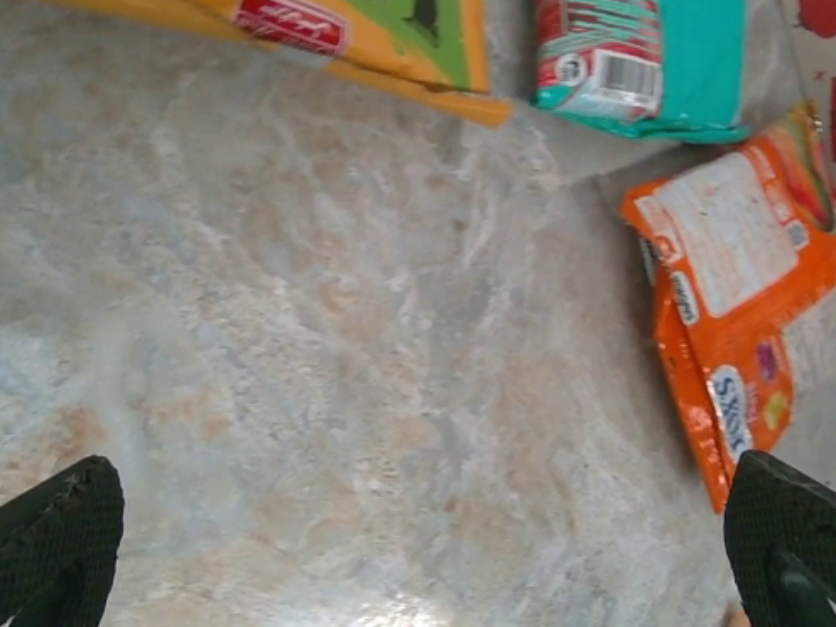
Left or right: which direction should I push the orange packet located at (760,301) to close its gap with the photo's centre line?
left
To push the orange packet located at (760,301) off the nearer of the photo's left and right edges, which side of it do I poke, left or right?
left
